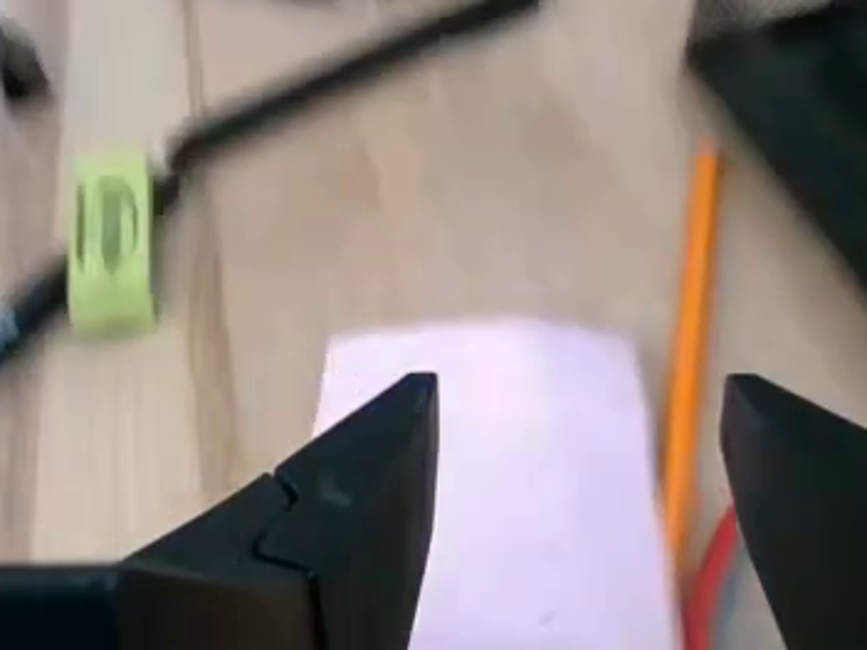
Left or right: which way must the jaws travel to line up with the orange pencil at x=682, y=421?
right
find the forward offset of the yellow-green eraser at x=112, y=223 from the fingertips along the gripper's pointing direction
10.5 cm
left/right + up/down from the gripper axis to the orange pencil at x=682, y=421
3.0 cm right and 3.9 cm down
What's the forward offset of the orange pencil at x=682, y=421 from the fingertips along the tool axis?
6.0 cm
